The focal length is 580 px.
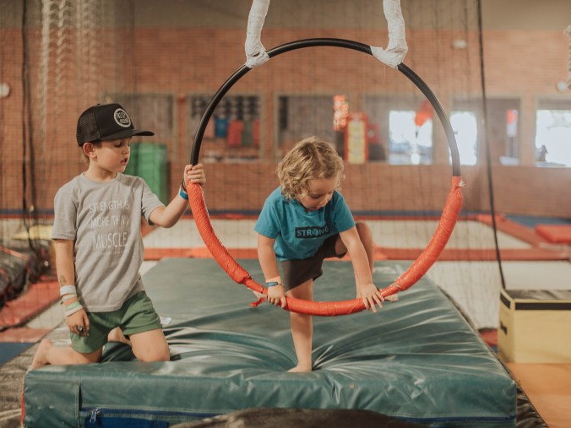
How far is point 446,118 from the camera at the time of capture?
5.93 ft

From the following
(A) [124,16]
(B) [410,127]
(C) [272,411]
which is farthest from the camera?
(B) [410,127]

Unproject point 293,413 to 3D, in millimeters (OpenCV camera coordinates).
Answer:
(23, 564, 1641)

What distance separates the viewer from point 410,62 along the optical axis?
342 inches

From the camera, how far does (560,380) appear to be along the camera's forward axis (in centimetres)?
235

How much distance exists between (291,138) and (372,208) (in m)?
1.84

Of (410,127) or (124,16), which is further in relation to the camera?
(410,127)

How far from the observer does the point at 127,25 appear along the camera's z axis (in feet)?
27.2

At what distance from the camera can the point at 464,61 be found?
8742 millimetres

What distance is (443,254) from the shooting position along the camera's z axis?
5.22 meters

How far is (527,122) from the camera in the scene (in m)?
9.10

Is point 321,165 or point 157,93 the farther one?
point 157,93

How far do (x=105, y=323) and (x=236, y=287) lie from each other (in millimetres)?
1054

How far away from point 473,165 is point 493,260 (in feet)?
11.8

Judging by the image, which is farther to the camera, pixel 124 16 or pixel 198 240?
pixel 124 16

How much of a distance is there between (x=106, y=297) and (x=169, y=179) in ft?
22.8

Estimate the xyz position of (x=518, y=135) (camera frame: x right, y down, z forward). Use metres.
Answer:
(3.71, -1.25, 9.21)

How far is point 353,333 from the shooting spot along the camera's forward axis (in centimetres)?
223

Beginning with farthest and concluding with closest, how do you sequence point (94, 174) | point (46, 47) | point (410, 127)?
point (410, 127) → point (46, 47) → point (94, 174)

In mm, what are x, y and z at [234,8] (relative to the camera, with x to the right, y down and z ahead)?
(-720, -2904, 8168)

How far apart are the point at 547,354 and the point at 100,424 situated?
187 centimetres

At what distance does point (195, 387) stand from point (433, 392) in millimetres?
700

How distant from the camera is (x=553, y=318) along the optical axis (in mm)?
2513
